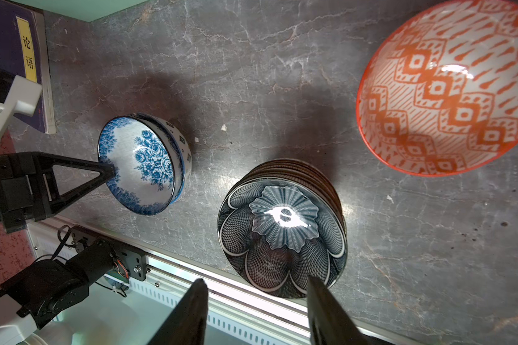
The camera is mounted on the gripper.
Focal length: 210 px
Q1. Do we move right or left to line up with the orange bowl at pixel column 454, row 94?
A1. My answer: right.

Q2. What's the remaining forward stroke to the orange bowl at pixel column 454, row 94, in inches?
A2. 5.3in.

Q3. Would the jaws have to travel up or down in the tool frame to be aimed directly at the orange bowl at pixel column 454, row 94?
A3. For pointing at the orange bowl at pixel column 454, row 94, the required vertical shift in the gripper frame is up.

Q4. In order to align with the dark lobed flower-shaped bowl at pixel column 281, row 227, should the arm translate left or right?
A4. That's right.

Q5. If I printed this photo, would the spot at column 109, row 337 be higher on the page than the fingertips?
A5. No.

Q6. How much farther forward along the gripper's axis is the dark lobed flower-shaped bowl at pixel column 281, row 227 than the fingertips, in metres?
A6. Approx. 0.116m.

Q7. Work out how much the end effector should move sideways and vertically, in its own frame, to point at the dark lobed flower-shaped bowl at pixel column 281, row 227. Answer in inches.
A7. It's 1.1in right and 2.6in down in the gripper's frame.

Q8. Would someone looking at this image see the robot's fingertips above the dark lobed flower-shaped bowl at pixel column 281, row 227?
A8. No.

